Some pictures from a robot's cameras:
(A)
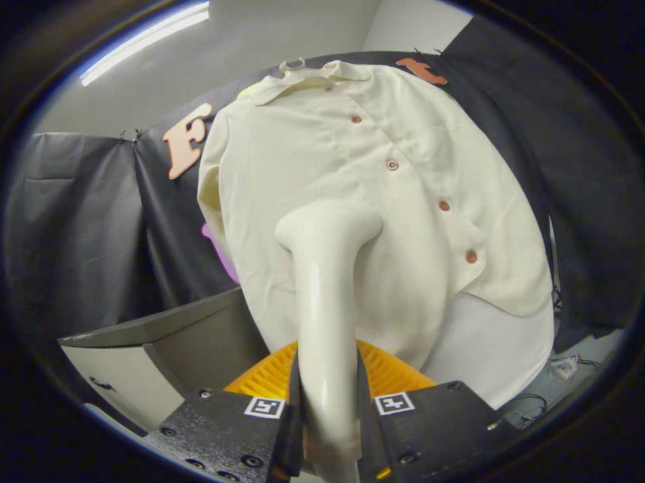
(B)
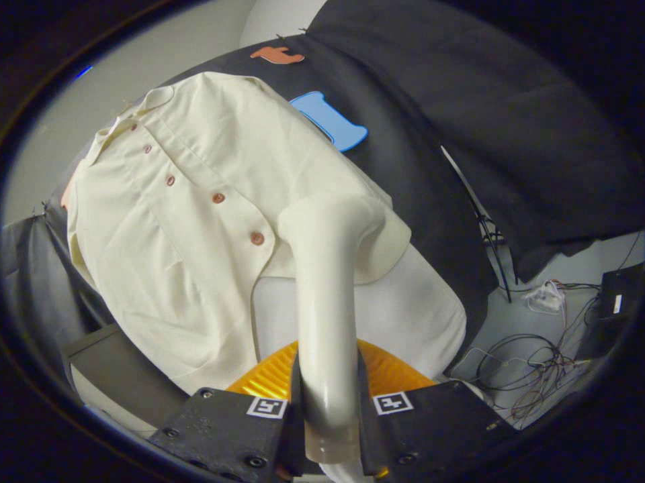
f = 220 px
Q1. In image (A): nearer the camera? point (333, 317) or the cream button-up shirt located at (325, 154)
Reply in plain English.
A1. Going with point (333, 317).

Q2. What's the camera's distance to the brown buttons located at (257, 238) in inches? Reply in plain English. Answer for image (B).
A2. It's 8.9 inches away.

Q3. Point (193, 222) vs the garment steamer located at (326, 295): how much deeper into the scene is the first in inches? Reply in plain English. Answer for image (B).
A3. Point (193, 222) is 3.8 inches farther back.

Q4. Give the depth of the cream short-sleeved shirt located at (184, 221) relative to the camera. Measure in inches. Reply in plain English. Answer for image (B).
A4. It's about 8.6 inches away.

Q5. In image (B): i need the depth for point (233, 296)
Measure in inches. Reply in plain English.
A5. 8.4 inches or so.

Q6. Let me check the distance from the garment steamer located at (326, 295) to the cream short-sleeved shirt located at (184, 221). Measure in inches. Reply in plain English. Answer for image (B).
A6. My estimate is 7.8 inches.

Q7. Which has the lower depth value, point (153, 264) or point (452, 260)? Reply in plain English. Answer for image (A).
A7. Point (452, 260).

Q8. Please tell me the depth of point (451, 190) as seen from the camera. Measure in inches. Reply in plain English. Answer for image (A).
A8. 9.5 inches.

